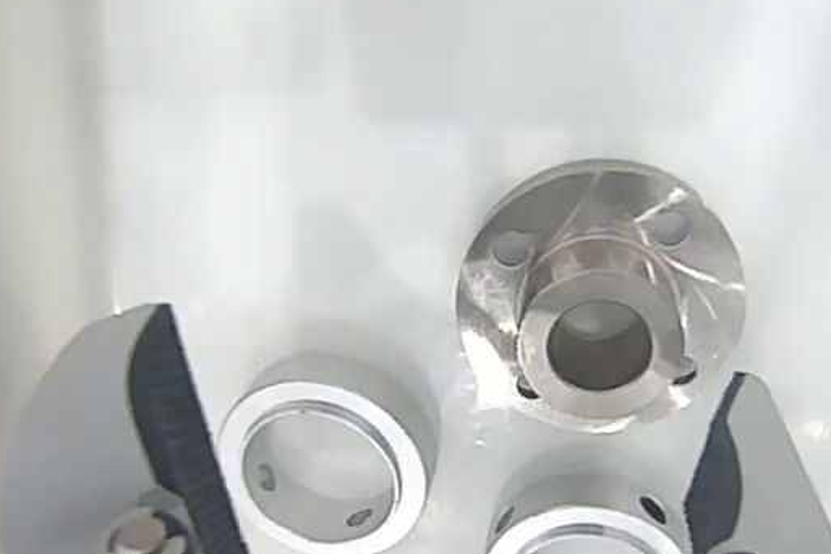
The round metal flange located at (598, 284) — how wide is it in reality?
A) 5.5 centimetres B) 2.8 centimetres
A
